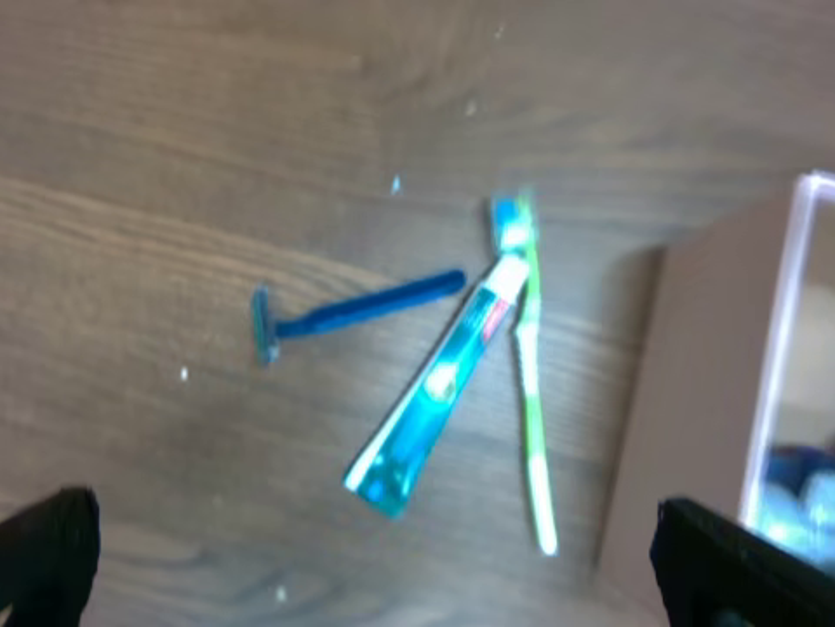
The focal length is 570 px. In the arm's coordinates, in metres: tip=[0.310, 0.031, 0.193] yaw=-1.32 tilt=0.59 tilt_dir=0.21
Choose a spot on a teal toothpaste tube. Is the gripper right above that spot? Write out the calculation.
Teal toothpaste tube: pixel (381, 478)
Where the gripper would land: (368, 432)
Gap right in the picture: about 0.007 m
Gap up in the picture: about -0.022 m
Picture right, in the arm's axes = (cos(yaw), sin(yaw)) = (cos(-1.32), sin(-1.32)) = (0.248, -0.969)
Picture up, in the arm's axes = (-sin(yaw), cos(yaw)) = (0.969, 0.248)
Move = gap right * picture right + gap up * picture up = 0.007 * (0.248, -0.969) + (-0.022) * (0.969, 0.248) = (-0.020, -0.012) m
New position = tip + move = (0.310, 0.031) + (-0.020, -0.012) = (0.290, 0.019) m
Distance to move = sqrt((-0.020)^2 + (-0.012)^2) = 0.023 m
Lined up (within 0.02 m)? 0.023 >= 0.02, so no
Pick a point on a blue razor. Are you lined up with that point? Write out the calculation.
Blue razor: pixel (366, 307)
Where the gripper would land: (368, 432)
Gap right in the picture: about -0.003 m
Gap up in the picture: about 0.066 m
Picture right, in the arm's axes = (cos(yaw), sin(yaw)) = (cos(-1.32), sin(-1.32)) = (0.248, -0.969)
Picture up, in the arm's axes = (-sin(yaw), cos(yaw)) = (0.969, 0.248)
Move = gap right * picture right + gap up * picture up = -0.003 * (0.248, -0.969) + 0.066 * (0.969, 0.248) = (0.063, 0.019) m
New position = tip + move = (0.310, 0.031) + (0.063, 0.019) = (0.373, 0.050) m
Distance to move = sqrt(0.063^2 + 0.019^2) = 0.066 m
Lined up (within 0.02 m)? 0.066 >= 0.02, so no
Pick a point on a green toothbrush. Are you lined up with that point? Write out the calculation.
Green toothbrush: pixel (512, 209)
Where the gripper would land: (368, 432)
Gap right in the picture: about 0.076 m
Gap up in the picture: about 0.120 m
Picture right, in the arm's axes = (cos(yaw), sin(yaw)) = (cos(-1.32), sin(-1.32)) = (0.248, -0.969)
Picture up, in the arm's axes = (-sin(yaw), cos(yaw)) = (0.969, 0.248)
Move = gap right * picture right + gap up * picture up = 0.076 * (0.248, -0.969) + 0.120 * (0.969, 0.248) = (0.135, -0.044) m
New position = tip + move = (0.310, 0.031) + (0.135, -0.044) = (0.445, -0.013) m
Distance to move = sqrt(0.135^2 + (-0.044)^2) = 0.142 m
Lined up (within 0.02 m)? 0.142 >= 0.02, so no
